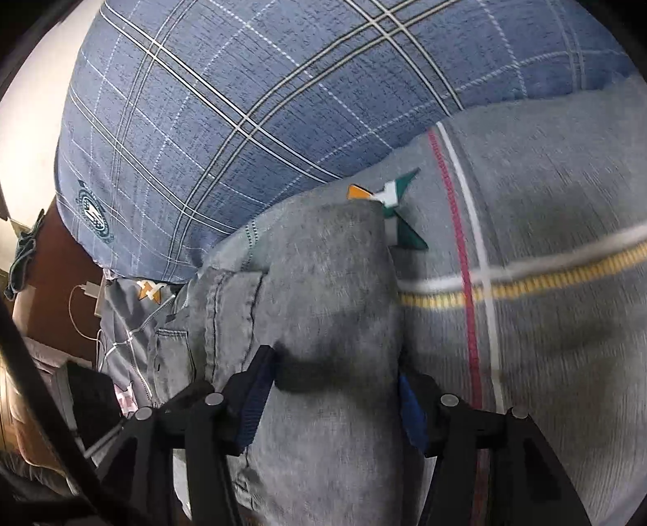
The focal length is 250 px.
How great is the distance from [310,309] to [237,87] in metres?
0.209

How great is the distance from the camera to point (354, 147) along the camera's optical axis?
226 millimetres

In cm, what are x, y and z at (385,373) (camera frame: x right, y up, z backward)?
(2.5, -4.4, -9.2)

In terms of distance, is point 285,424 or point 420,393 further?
point 285,424

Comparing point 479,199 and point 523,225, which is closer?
point 523,225

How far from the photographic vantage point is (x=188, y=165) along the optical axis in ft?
0.831

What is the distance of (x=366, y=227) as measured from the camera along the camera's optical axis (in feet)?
0.402

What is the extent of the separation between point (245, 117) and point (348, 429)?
25.4 cm

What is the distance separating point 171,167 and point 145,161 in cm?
4.8

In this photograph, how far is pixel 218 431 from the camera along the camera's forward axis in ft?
0.192

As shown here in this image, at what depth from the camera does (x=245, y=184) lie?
0.271 m

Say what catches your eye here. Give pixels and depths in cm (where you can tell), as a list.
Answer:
- grey bedsheet (549, 262)
- plaid pillow (242, 98): 19.0 cm
- folded pants (324, 283): 11.6 cm

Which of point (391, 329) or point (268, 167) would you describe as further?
point (268, 167)

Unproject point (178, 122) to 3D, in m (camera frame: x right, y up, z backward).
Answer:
(-0.157, 0.158, -0.211)

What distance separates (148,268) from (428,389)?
56.2cm

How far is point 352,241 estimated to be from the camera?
12.0 cm

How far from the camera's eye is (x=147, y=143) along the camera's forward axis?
233 mm

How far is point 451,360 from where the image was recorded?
0.324ft
